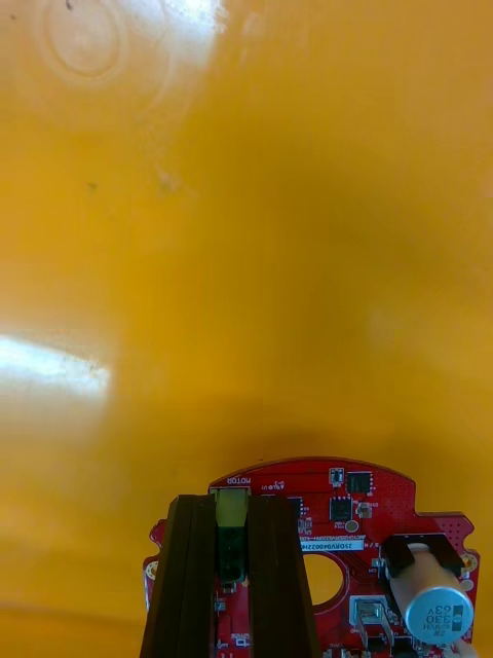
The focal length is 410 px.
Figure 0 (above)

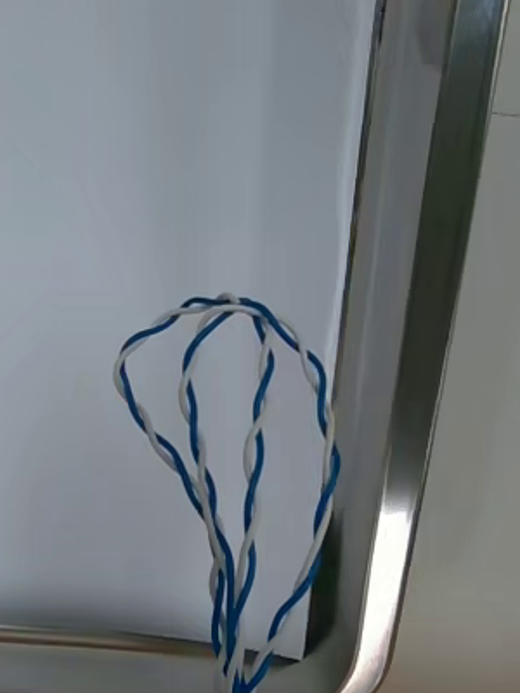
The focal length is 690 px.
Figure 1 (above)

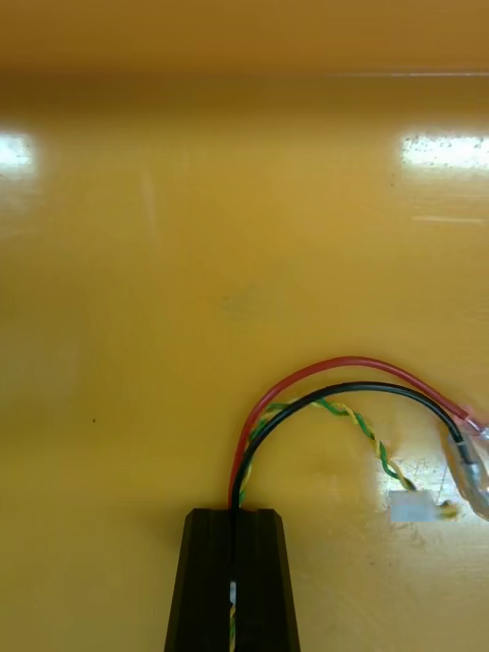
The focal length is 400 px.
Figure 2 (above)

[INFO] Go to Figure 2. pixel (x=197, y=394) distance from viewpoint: 9.8 centimetres
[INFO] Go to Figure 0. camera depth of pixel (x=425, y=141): 9.5 centimetres
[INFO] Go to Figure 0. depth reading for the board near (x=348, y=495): 11.4 centimetres
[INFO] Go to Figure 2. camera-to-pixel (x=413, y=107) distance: 8.4 centimetres
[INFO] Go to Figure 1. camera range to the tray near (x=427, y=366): 16.5 centimetres
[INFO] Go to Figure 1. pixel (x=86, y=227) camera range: 18.3 centimetres
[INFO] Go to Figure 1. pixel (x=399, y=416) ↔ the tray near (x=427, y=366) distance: 1.4 centimetres
